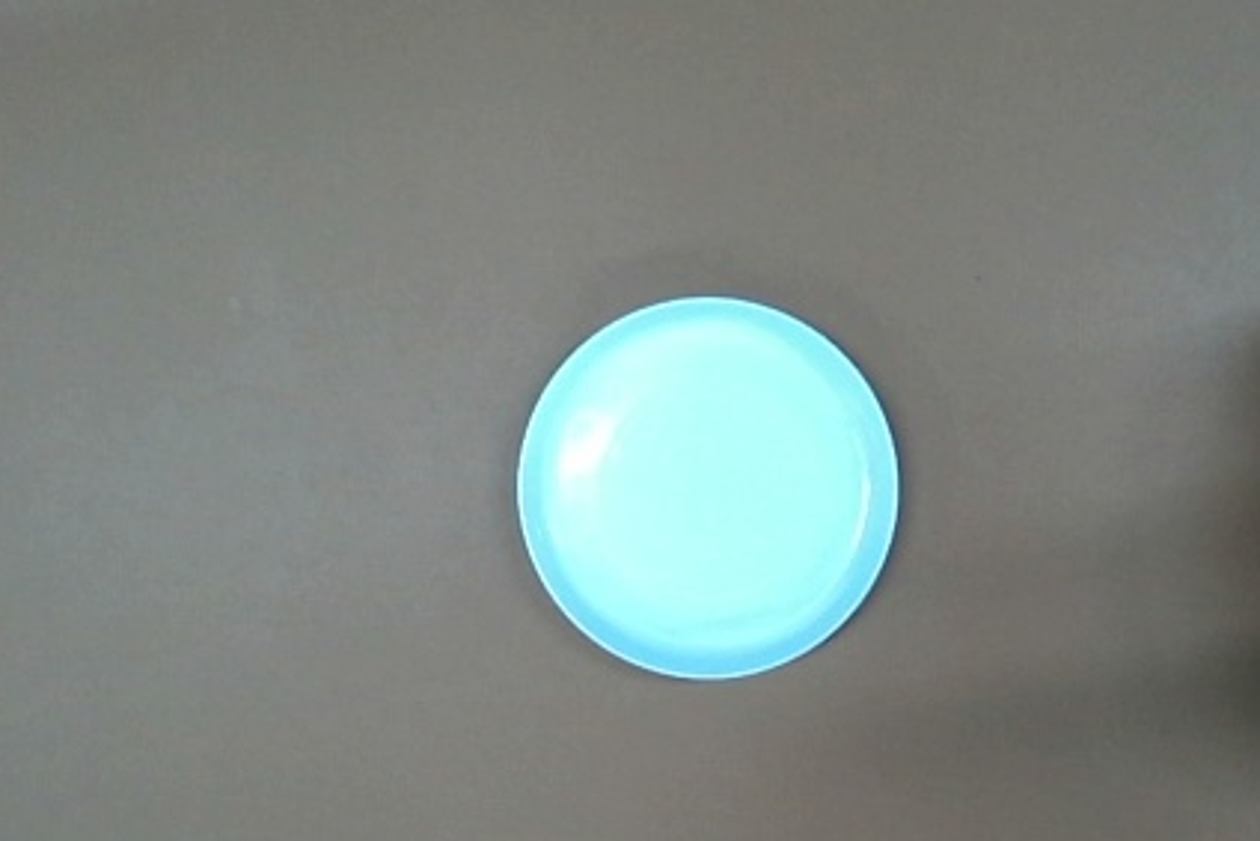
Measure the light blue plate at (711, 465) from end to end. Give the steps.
Real span ≈ 18.6 cm
Edge pixels: (707, 298), (707, 679)
Span in pixels = 679 - 298 = 381 px
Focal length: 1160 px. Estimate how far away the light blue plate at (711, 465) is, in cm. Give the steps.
Distance = focal length · real span / span in pixels = 1160 · 18.6 / 381 = 56.6 cm
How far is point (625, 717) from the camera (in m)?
0.591
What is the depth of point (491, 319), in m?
0.570
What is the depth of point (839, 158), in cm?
56.8
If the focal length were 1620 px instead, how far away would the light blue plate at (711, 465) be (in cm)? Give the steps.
Distance = focal length · real span / span in pixels = 1620 · 18.6 / 381 = 79.1 cm
